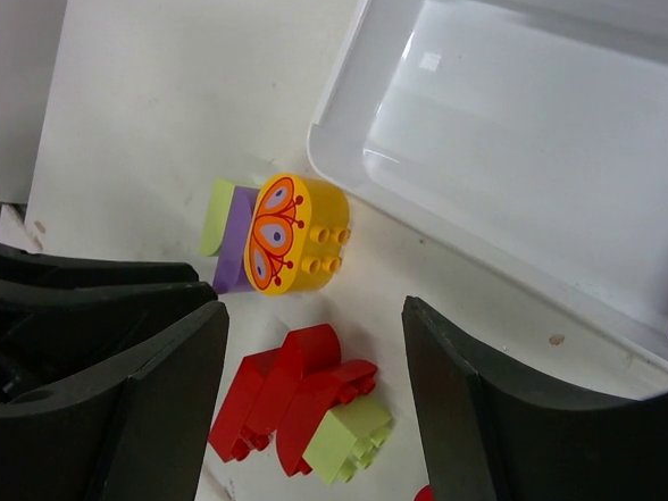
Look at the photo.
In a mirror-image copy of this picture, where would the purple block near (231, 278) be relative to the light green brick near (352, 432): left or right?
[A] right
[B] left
A

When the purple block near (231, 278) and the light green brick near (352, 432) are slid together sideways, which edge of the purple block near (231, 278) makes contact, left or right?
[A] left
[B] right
B

